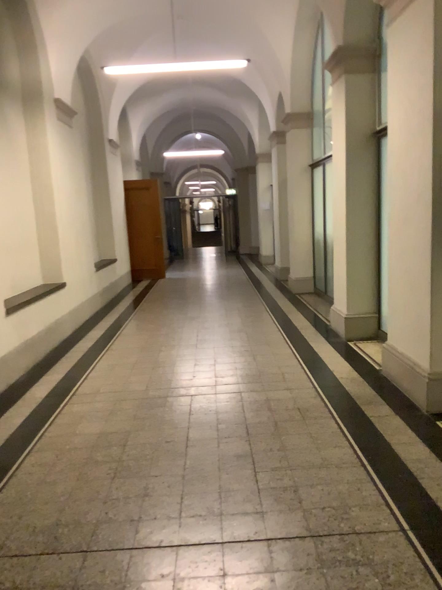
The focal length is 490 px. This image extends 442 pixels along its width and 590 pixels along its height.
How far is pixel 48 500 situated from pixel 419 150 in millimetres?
3195

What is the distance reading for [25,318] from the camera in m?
4.88

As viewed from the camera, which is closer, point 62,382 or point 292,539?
point 292,539

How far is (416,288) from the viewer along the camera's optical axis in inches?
140

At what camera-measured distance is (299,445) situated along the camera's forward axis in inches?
119

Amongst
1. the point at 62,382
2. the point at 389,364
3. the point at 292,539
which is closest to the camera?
the point at 292,539

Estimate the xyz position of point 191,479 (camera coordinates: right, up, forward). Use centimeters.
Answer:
(-17, -102, 269)

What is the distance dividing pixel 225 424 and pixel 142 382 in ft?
3.84

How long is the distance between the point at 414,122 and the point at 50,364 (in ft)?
12.6

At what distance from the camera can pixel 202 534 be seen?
2.22m

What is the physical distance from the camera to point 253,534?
220cm

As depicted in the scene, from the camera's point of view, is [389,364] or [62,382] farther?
[62,382]

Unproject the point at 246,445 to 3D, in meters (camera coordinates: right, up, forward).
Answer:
(0.15, -0.94, 3.05)

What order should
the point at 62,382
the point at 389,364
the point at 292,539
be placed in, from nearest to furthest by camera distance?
the point at 292,539
the point at 389,364
the point at 62,382

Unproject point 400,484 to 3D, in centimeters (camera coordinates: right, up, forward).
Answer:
(92, -98, 252)

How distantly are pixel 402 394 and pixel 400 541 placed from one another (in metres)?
1.71

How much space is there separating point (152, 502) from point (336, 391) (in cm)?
186

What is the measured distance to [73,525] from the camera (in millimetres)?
2344

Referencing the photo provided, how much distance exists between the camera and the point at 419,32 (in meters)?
3.19

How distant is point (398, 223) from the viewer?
3.72 metres

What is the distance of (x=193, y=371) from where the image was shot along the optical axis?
451 centimetres

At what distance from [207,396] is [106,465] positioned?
1.17m
